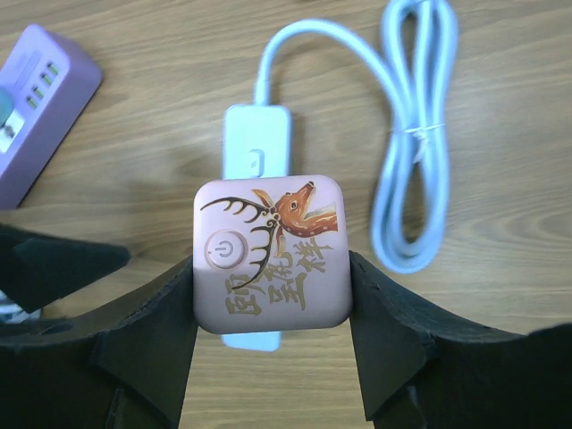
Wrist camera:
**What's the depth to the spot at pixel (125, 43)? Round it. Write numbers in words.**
twenty-seven centimetres

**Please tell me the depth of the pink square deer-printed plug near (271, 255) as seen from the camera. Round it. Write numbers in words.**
twelve centimetres

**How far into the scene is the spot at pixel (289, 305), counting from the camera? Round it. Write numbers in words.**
twelve centimetres

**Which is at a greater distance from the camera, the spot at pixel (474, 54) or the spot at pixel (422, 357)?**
the spot at pixel (474, 54)

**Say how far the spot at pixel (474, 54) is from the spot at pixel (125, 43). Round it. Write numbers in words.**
twenty-five centimetres

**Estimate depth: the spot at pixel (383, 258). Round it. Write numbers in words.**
twenty-four centimetres

